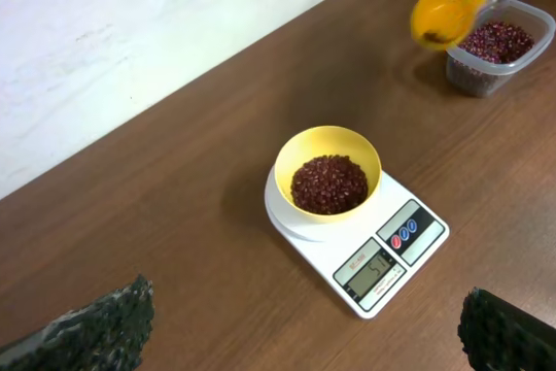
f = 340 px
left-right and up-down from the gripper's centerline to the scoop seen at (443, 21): right by 14.6 centimeters / up by 7.4 centimeters
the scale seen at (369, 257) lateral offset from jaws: right by 6.5 centimeters
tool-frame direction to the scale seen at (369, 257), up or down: down
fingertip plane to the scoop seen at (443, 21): 34.7 centimeters
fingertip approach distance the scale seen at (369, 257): 24.1 centimeters
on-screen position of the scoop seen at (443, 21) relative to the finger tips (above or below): above
